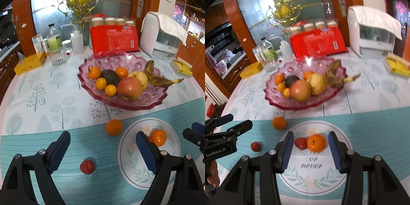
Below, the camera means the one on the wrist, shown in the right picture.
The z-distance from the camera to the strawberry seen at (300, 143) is 209 mm.
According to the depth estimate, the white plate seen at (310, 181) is 170 mm from the camera.
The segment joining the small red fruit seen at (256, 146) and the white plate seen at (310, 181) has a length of 180 mm.
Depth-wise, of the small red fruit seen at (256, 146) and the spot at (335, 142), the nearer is the spot at (335, 142).
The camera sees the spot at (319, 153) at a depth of 211 mm.
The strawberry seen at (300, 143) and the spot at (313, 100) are 135 mm apart.
